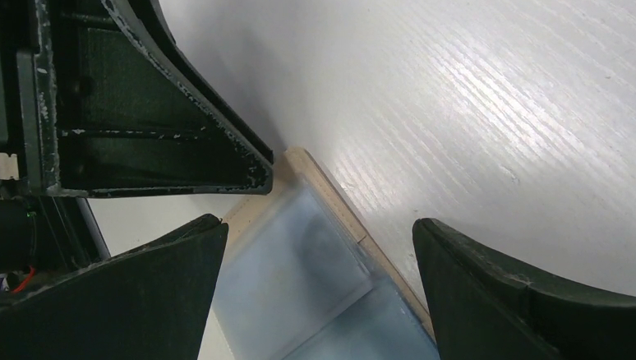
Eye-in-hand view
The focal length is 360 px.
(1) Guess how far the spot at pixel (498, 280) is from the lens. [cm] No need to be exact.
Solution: 8cm.
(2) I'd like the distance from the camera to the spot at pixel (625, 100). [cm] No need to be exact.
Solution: 12cm.
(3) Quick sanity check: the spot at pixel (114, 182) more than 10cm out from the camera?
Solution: Yep.
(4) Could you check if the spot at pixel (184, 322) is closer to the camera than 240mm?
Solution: Yep.
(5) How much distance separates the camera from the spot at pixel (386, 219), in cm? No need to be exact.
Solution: 16cm.
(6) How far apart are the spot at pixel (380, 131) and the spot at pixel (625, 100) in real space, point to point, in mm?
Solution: 89mm.
